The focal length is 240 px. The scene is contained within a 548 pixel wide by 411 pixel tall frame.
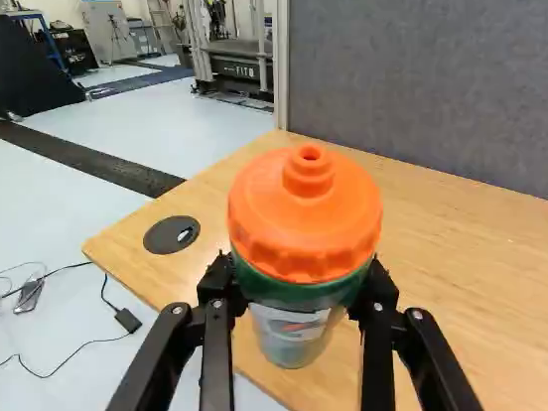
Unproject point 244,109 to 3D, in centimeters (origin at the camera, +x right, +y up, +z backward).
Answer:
(-37.5, 124.6, -310.6)

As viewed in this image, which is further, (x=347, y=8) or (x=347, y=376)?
(x=347, y=8)

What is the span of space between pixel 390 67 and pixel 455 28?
0.138 m

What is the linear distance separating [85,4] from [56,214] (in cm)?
508.8

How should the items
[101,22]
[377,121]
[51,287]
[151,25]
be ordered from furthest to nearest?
[151,25] → [101,22] → [51,287] → [377,121]

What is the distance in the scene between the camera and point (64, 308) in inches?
44.59

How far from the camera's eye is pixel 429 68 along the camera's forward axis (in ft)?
1.636

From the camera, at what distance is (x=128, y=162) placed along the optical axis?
215.1 cm

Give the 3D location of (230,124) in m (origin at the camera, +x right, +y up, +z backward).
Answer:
(-0.482, 0.917, -2.721)

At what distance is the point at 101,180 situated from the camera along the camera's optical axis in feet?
6.407

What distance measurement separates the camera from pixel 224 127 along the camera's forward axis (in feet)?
8.727

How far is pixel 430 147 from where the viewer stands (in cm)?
58.3

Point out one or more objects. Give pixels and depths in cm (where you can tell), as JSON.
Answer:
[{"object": "round black cable port", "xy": [173, 233]}, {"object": "wooden table", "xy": [487, 293], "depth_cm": 32.0}, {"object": "bottle", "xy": [307, 216]}]

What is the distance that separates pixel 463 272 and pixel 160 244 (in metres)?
0.503

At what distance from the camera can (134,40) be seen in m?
5.709

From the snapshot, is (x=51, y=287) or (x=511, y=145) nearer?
(x=511, y=145)

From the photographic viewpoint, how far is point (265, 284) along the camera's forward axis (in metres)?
0.104

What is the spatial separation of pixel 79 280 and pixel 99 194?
0.784 m
